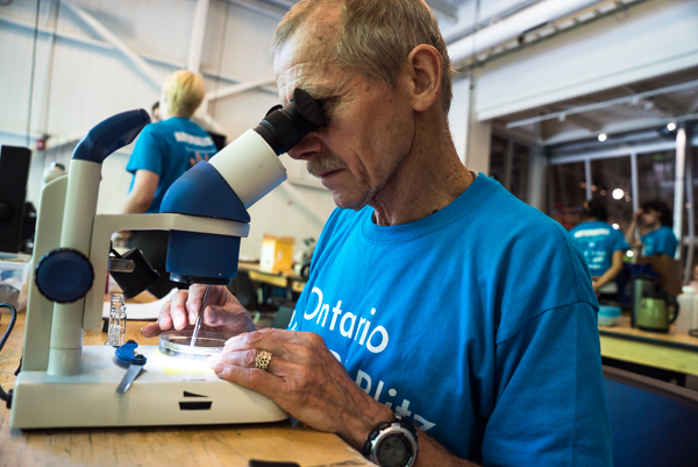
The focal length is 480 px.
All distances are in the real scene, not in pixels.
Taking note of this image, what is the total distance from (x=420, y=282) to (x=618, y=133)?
7.36m

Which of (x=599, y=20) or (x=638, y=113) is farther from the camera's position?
(x=638, y=113)

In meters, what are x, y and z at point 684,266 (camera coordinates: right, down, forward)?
(4.24, 0.41, 6.05)

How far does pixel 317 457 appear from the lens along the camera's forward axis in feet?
1.65

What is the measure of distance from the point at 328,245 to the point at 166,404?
638 millimetres

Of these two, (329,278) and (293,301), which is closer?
(329,278)

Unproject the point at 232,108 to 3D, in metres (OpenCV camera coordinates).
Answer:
(-1.47, -1.57, 6.03)

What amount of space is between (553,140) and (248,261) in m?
5.38

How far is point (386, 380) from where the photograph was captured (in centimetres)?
77

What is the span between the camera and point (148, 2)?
18.1ft

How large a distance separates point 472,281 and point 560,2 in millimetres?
4544

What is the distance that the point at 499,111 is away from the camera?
20.3 feet

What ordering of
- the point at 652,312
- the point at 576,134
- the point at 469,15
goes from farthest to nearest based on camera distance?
the point at 576,134 → the point at 469,15 → the point at 652,312

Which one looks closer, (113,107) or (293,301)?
(293,301)

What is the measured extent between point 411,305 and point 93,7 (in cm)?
593

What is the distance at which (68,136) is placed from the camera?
509cm

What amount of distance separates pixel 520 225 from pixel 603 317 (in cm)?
196

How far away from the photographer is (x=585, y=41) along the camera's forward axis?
511cm

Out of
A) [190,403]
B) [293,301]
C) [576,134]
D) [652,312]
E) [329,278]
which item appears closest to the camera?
[190,403]

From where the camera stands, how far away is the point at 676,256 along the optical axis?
584cm

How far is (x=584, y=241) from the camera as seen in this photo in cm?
458

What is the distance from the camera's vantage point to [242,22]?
19.8ft

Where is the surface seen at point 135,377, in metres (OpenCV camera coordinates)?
(-0.25, 0.17, 0.56)
